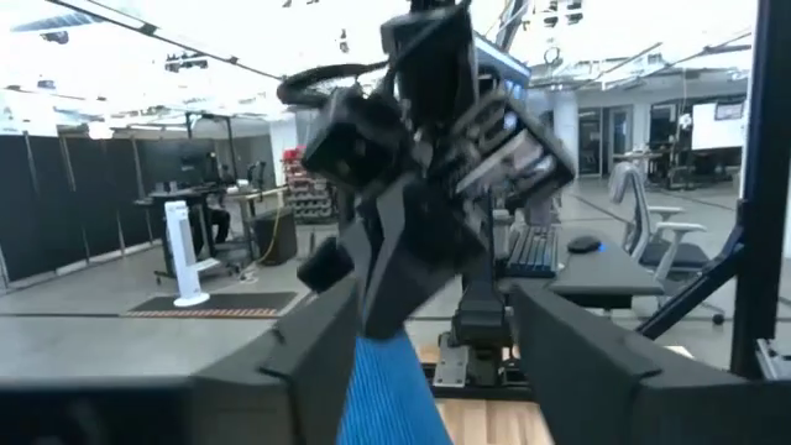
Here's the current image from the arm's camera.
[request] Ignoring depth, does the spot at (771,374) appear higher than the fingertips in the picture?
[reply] No.
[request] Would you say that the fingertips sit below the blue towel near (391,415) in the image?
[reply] No.
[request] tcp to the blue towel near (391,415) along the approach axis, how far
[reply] Still 1.9 cm.
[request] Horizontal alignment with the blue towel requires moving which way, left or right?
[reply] Pretty sure it's left.
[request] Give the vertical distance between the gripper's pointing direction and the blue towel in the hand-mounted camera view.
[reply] Jog 6.1 cm down.
